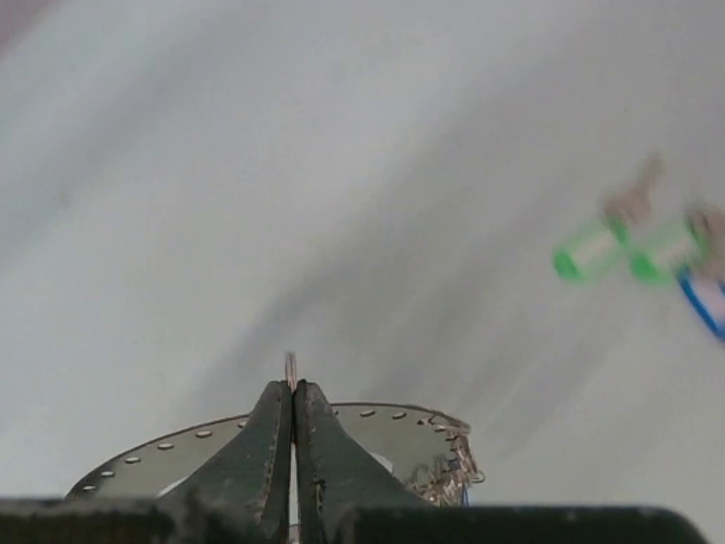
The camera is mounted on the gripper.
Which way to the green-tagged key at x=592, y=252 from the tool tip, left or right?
right
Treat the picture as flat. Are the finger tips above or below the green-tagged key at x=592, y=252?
below
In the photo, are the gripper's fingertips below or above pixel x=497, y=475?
above
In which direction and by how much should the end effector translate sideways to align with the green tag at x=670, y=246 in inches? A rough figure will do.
9 inches to the right
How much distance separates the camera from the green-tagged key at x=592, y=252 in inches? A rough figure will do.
approximately 15 inches
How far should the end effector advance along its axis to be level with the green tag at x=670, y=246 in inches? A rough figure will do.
approximately 7 inches
